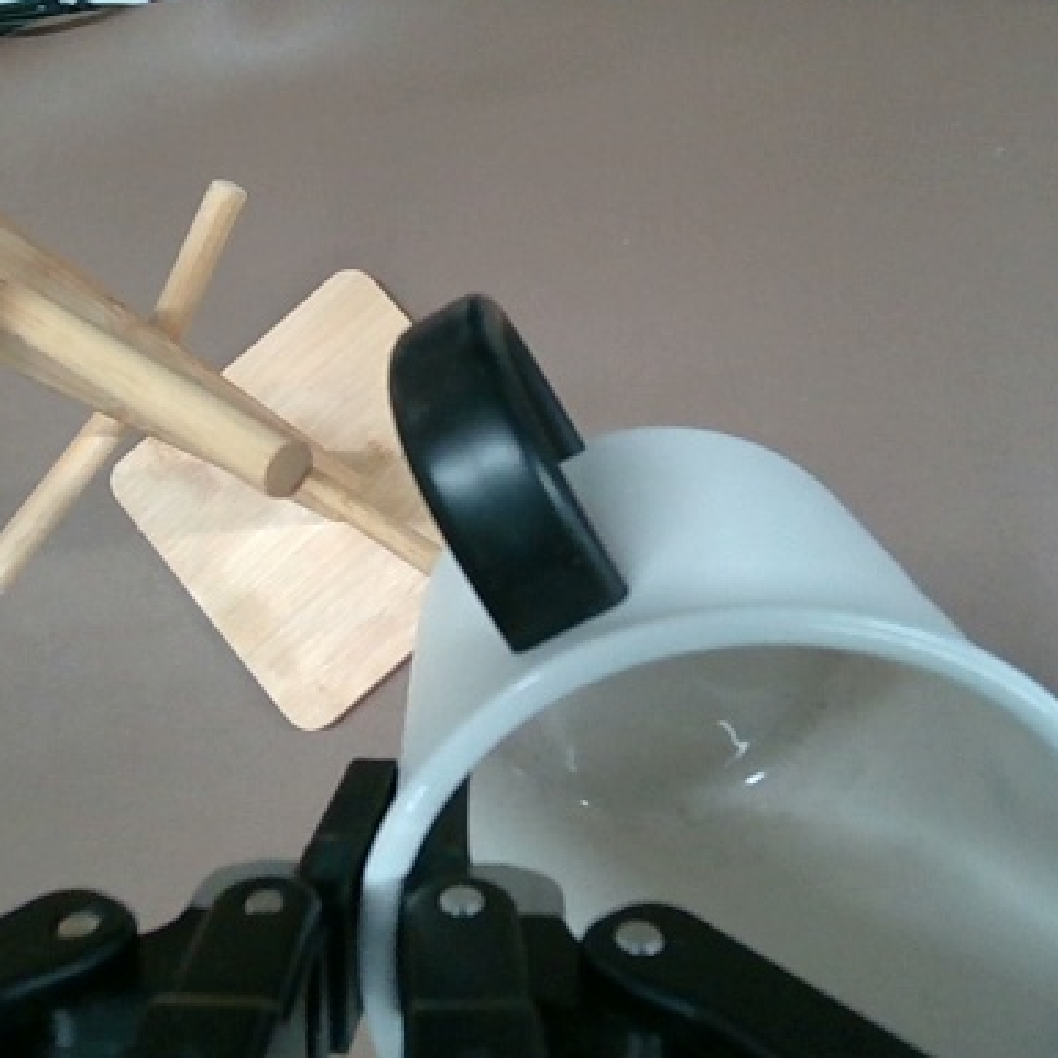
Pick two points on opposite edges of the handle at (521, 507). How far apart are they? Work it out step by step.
Physical span ≈ 3.8 cm
Endpoints: (426, 316), (580, 623)
Apparent span = √((580 - 426)² + (623 - 316)²) = 343 px
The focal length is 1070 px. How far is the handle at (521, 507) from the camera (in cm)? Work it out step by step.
Distance = focal length · physical span / apparent span = 1070 · 3.8 / 343 = 11.9 cm
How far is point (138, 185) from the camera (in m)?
0.536
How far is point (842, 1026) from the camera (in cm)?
9.6
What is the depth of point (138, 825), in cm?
48.1
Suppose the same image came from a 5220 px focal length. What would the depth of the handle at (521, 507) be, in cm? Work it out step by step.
Distance = focal length · physical span / apparent span = 5220 · 3.8 / 343 = 57.8 cm
